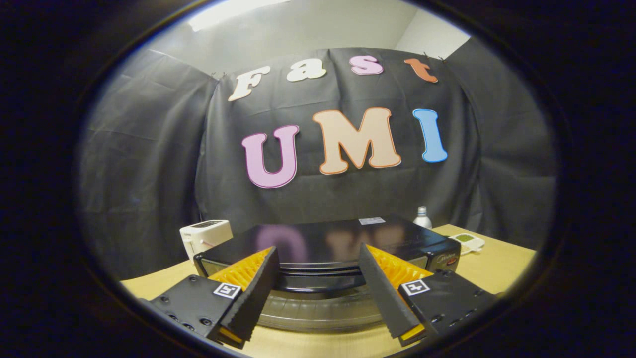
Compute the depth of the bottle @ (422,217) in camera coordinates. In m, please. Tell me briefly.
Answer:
From the lens, the bottle @ (422,217) is about 0.390 m away.
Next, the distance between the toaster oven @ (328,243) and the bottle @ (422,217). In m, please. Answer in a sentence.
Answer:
The toaster oven @ (328,243) and the bottle @ (422,217) sit about 0.326 m from each other.
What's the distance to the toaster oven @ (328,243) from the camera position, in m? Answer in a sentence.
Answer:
From the viewpoint of this photo, the toaster oven @ (328,243) is 0.219 m away.
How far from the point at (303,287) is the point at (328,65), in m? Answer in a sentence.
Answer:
The direct distance between the point at (328,65) and the point at (303,287) works out to 1.063 m.
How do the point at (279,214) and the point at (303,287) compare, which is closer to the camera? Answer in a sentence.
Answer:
For the point at (279,214) versus the point at (303,287), closer to the camera is the point at (303,287).
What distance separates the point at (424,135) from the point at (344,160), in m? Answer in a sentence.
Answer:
A string stretched from the point at (424,135) to the point at (344,160) would measure 0.418 m.
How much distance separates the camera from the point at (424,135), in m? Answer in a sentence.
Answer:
The estimated depth of the point at (424,135) from the camera is 0.618 m.
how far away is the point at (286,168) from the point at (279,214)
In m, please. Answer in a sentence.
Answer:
The segment joining the point at (279,214) and the point at (286,168) has a length of 0.234 m.
